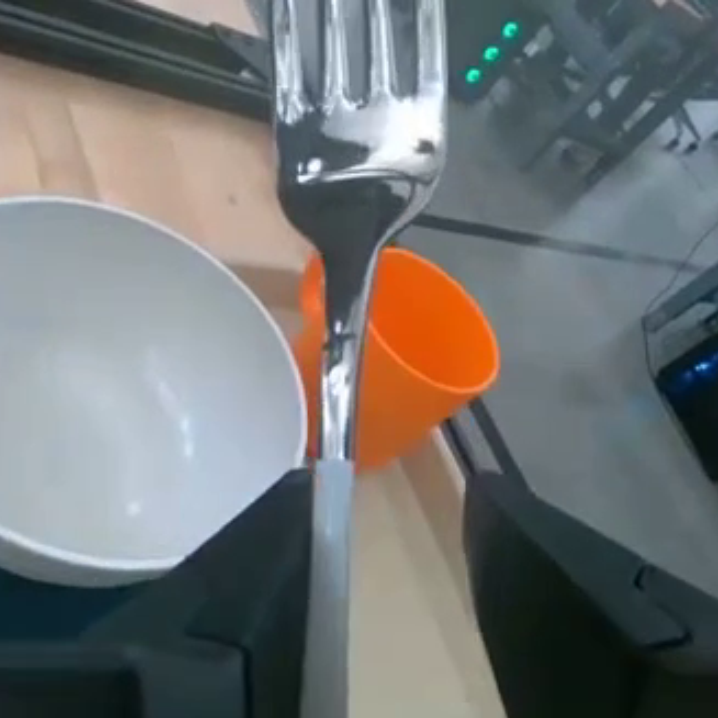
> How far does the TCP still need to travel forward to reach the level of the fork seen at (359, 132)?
~1.9 cm
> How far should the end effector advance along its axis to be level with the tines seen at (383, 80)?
~2.2 cm
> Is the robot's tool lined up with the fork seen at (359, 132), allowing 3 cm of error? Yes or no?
no
